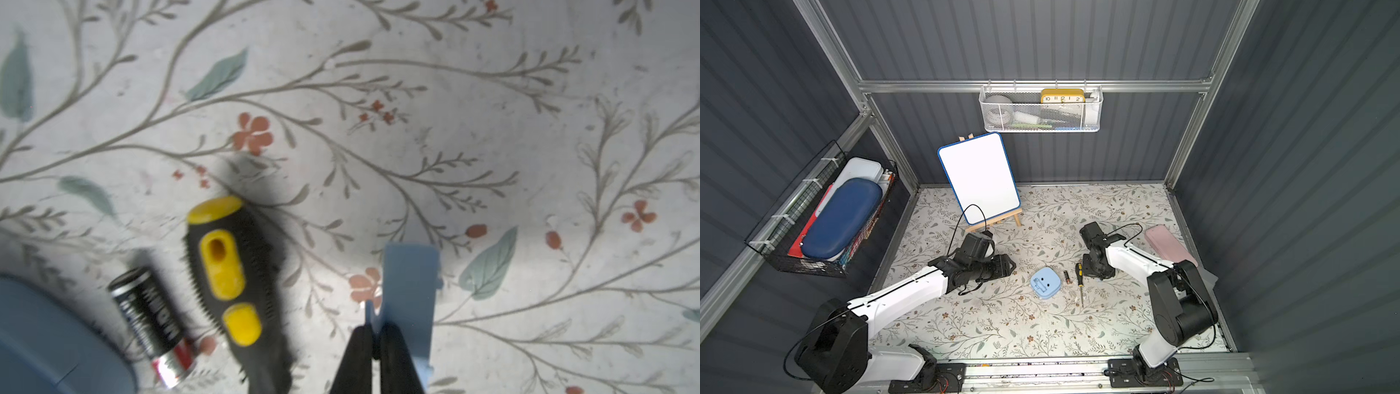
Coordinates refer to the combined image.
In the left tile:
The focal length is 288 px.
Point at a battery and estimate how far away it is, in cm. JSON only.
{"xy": [152, 321], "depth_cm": 11.8}
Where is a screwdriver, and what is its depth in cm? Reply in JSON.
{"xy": [235, 290], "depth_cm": 9.8}
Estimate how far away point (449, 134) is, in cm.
10.9
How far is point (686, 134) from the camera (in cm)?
10.6
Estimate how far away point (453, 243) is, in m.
0.119
